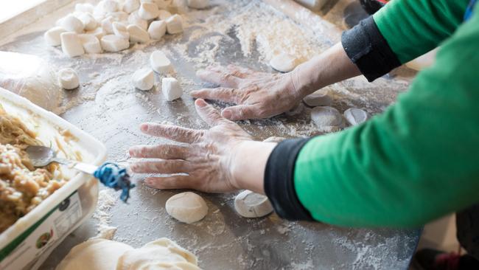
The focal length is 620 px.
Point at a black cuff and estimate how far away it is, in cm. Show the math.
Location: (284, 181)
Opposite edges: (282, 141), (287, 219)
Span in the image = √((287 − 282)² + (219 − 141)²) = 78 px
Actual span ≈ 10.7 cm
Distance = focal length × actual span / span in the image = 620 × 10.7 / 78 = 85.1 cm
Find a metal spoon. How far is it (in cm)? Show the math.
Location: (51, 157)
Opposite edges: (25, 150), (96, 170)
Span in the image = √((96 − 25)² + (170 − 150)²) = 74 px
Actual span ≈ 11.5 cm
Distance = focal length × actual span / span in the image = 620 × 11.5 / 74 = 96.4 cm
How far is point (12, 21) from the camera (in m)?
1.417
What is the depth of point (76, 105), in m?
1.232
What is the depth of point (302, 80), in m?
1.201
